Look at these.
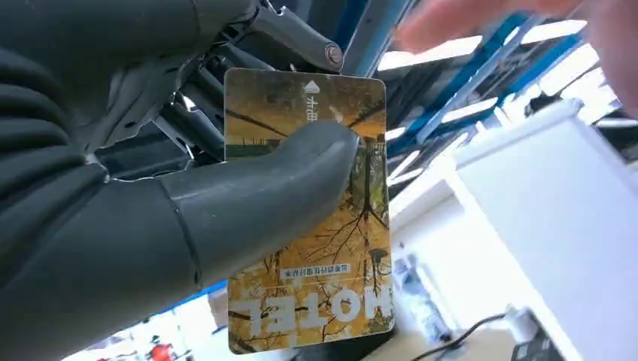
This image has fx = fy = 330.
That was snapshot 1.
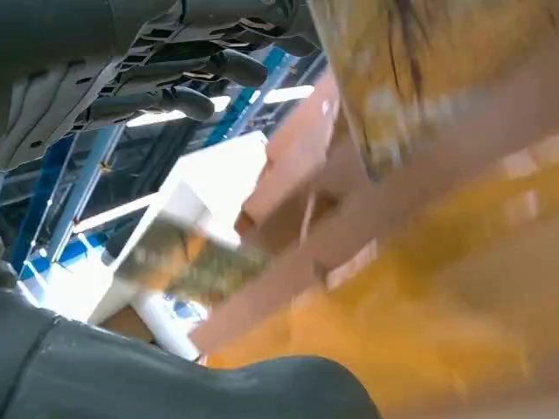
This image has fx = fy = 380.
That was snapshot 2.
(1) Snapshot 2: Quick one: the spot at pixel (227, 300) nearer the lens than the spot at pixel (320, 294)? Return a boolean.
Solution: False
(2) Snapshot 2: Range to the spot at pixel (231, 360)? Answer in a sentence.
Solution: The estimated depth of the spot at pixel (231, 360) from the camera is 0.165 meters.
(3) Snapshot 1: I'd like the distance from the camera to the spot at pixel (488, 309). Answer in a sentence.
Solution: The distance between the camera and the spot at pixel (488, 309) comes out to 0.515 meters.
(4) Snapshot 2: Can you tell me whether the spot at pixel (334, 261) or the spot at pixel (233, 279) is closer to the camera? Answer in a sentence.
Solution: Of the spot at pixel (334, 261) and the spot at pixel (233, 279), nearest the camera position is the spot at pixel (334, 261).
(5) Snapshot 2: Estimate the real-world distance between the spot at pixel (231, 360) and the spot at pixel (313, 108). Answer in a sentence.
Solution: Measured in 3D, the distance from the spot at pixel (231, 360) to the spot at pixel (313, 108) is 0.164 meters.
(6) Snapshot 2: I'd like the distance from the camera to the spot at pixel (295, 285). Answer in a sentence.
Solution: Measured from the camera, the spot at pixel (295, 285) is 0.126 meters away.
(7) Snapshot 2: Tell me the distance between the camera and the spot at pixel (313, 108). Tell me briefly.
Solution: The spot at pixel (313, 108) sits 0.250 meters from the camera.
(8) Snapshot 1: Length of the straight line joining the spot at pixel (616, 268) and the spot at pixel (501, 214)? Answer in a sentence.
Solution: The estimated distance from the spot at pixel (501, 214) to the spot at pixel (616, 268) is 0.108 meters.
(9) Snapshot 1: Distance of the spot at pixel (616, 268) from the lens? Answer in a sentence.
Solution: The range from the camera to the spot at pixel (616, 268) is 0.267 meters.
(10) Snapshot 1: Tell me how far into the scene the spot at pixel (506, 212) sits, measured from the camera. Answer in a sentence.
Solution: From the lens, the spot at pixel (506, 212) is about 0.268 meters away.
